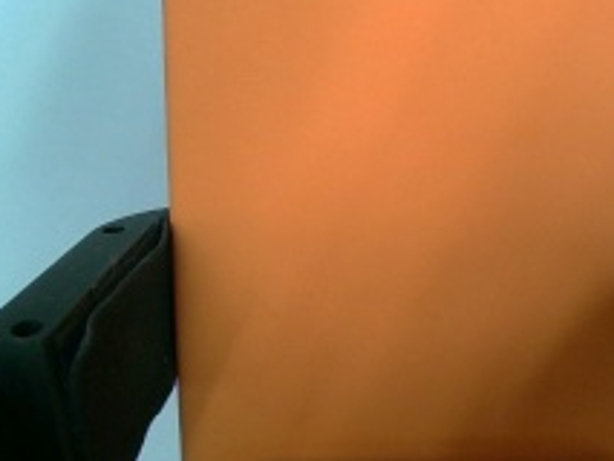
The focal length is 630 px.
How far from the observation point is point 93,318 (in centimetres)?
7.4

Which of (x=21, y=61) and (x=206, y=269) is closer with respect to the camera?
(x=206, y=269)

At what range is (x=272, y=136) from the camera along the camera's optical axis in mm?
89

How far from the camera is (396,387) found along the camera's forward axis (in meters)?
0.088

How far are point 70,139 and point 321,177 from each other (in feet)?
0.503

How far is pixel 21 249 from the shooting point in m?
0.220

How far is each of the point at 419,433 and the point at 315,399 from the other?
1.6 cm

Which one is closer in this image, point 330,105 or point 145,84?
point 330,105

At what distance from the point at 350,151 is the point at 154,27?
0.151 m

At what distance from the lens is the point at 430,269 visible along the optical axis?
0.087m

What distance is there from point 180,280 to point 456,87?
48 mm

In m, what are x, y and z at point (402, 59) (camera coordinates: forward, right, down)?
(0.086, 0.013, -0.024)

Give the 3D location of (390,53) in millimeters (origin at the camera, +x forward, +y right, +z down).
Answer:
(87, 12, -25)

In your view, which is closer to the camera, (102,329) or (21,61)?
(102,329)

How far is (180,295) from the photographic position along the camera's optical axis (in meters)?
0.092

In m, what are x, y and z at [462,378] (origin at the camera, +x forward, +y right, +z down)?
(0.086, 0.022, 0.021)

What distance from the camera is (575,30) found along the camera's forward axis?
0.083 metres

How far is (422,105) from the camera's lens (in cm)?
8.6

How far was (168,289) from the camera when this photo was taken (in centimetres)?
9.1

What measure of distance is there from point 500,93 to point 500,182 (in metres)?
0.012
